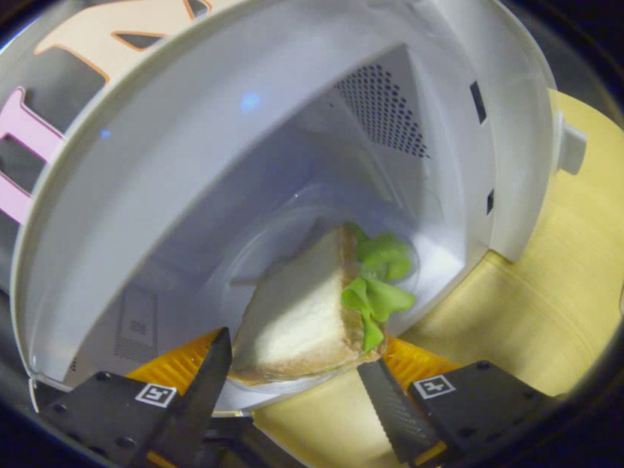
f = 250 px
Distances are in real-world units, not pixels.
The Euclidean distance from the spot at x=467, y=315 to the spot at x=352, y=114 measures 212mm.
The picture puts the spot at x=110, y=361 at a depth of 120mm.
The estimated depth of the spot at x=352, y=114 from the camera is 121mm.
